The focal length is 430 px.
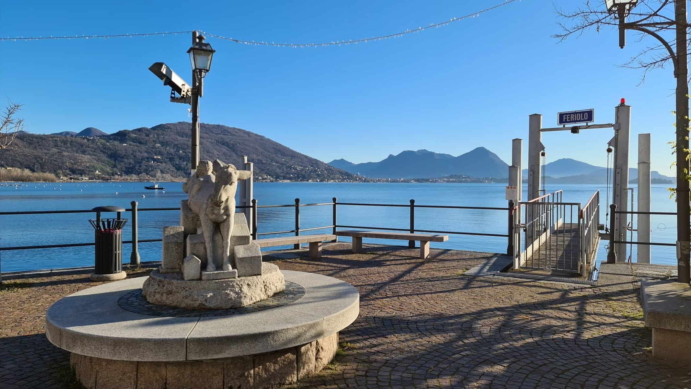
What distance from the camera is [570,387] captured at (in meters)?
3.16

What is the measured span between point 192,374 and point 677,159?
5.56 m

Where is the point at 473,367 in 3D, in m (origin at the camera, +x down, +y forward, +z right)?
(1.42, 3.50, 1.05)

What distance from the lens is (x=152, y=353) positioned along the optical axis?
2906mm

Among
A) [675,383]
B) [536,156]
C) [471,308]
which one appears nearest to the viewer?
[675,383]

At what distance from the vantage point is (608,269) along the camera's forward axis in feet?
24.8

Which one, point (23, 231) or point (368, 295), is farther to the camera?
point (23, 231)

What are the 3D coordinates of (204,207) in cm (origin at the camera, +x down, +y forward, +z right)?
(13, 402, -133)

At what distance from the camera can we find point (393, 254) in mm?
9586

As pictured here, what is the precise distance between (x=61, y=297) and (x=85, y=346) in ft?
11.8

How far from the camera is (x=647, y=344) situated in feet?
13.3

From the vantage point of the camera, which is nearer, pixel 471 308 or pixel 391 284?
pixel 471 308

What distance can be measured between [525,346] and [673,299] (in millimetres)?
1470

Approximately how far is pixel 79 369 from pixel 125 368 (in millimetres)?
500

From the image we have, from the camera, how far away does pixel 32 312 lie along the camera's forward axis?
521 centimetres

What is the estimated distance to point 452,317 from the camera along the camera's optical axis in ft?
16.1

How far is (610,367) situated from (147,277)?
173 inches

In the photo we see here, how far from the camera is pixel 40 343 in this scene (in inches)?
163

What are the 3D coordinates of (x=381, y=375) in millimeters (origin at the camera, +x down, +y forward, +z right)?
(1432, 3375, 289)

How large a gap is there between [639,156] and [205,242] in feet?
42.6

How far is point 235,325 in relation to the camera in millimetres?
3199

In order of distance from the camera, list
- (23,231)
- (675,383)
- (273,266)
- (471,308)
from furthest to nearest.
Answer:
(23,231) > (471,308) > (273,266) > (675,383)

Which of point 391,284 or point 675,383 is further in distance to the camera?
point 391,284
